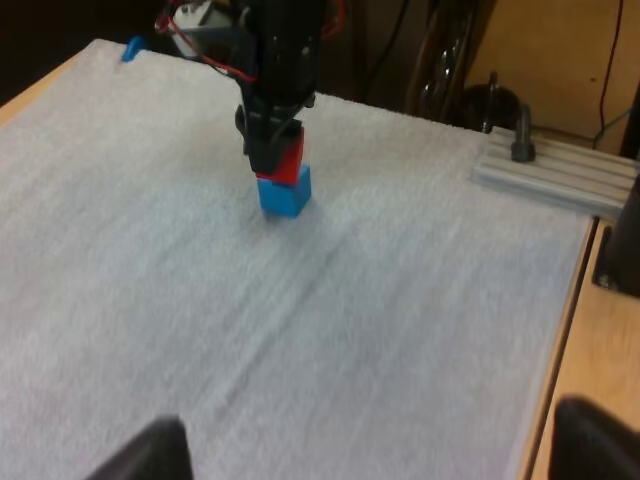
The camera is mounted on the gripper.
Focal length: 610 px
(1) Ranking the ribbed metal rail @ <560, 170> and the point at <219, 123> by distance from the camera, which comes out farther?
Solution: point at <219, 123>
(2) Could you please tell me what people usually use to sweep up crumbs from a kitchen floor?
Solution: A broom and dustpan
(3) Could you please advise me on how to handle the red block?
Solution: Hold it gently but firmly by two opposite sides, and keep it level as you move it.
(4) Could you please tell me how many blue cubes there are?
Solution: There is one blue cube.
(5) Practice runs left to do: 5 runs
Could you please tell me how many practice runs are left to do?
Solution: There are 5 runs left to do.
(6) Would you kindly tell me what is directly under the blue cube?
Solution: A pale cloth-like covering
